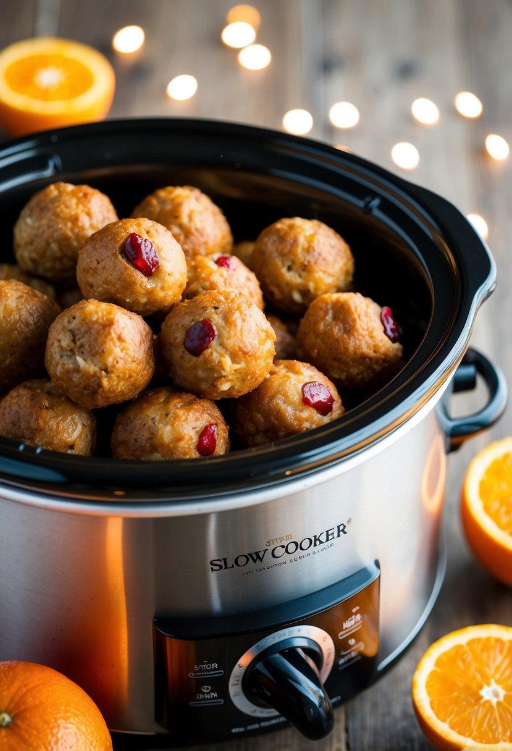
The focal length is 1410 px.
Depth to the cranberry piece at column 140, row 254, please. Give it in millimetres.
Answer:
The depth is 547mm.
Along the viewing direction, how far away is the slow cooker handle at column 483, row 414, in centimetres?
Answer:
About 61.6cm from the camera.
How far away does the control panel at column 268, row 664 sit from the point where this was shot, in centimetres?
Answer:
The control panel at column 268, row 664 sits about 55.4cm away.
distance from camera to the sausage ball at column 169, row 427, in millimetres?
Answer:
Looks like 536mm.
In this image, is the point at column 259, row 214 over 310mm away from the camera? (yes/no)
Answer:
Yes.
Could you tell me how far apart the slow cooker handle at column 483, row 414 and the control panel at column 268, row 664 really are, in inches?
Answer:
About 5.8in.
